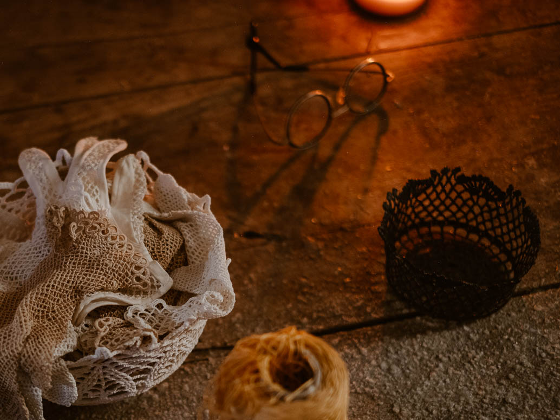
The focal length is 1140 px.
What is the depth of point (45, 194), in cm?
82.0
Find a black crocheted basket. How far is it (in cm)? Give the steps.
Location: (457, 243)
Edges: (382, 238), (536, 250)
Size in the image = √((536 - 382)² + (250 - 238)²) = 154 px
Actual size ≈ 12.1 cm
Distance from the camera = focal length × actual size / size in the image = 1140 × 12.1 / 154 = 89.6 cm
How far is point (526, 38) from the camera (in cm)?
109.3
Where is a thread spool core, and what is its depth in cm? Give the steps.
Location: (293, 375)
Edges: (262, 380), (320, 370)
Size in the image = √((320 - 262)² + (380 - 370)²) = 59 px
Actual size ≈ 3.4 cm
Distance from the camera = focal length × actual size / size in the image = 1140 × 3.4 / 59 = 65.7 cm
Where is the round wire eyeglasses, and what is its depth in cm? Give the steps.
Location: (346, 97)
Edges: (252, 95), (384, 95)
Size in the image = 384 - 252 = 132 px
Actual size ≈ 11.8 cm
Distance from the camera = focal length × actual size / size in the image = 1140 × 11.8 / 132 = 101.9 cm
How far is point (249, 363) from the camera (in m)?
0.64
